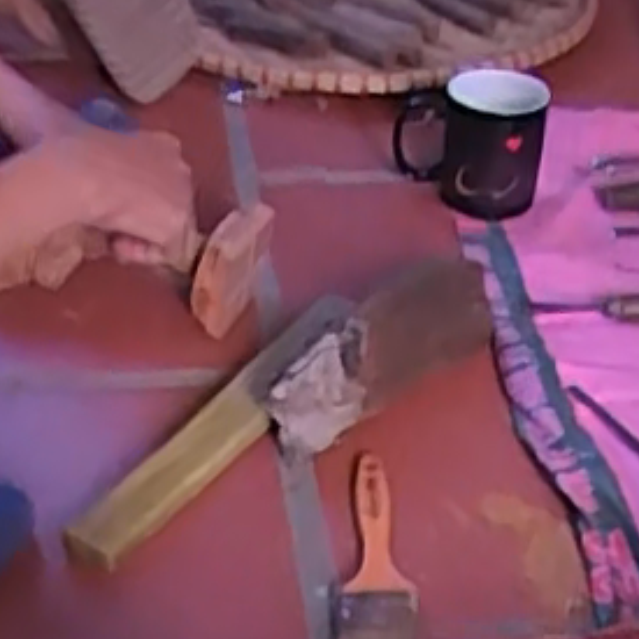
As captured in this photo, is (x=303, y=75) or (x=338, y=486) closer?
(x=338, y=486)

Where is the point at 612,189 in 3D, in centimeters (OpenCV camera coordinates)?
(23.8, -10.6, 106.3)

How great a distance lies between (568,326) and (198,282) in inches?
10.23

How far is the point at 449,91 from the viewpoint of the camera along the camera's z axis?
3.365 ft

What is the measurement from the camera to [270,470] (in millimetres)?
788

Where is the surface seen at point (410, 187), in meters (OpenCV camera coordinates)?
(0.073, -0.106, 1.057)

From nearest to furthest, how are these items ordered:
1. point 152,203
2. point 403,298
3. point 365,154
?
point 152,203, point 403,298, point 365,154

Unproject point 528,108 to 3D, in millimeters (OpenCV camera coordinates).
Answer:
(160, -162, 1008)

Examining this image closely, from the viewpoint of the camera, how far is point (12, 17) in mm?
1148

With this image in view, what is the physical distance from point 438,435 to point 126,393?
20.7 cm

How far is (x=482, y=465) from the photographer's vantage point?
808mm

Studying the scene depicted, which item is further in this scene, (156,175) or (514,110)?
(514,110)

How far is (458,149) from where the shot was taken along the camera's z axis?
39.99 inches

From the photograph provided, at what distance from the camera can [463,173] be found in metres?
1.023

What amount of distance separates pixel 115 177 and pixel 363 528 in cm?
24.6

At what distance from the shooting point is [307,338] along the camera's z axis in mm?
834

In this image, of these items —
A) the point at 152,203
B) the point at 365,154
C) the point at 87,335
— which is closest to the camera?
the point at 152,203

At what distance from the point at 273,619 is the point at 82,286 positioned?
331mm

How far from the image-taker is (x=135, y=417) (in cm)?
85.2

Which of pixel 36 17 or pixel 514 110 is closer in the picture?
pixel 514 110

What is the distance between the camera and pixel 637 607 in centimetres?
71.2

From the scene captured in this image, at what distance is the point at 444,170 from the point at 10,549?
1.552 ft

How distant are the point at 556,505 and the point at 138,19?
20.21 inches
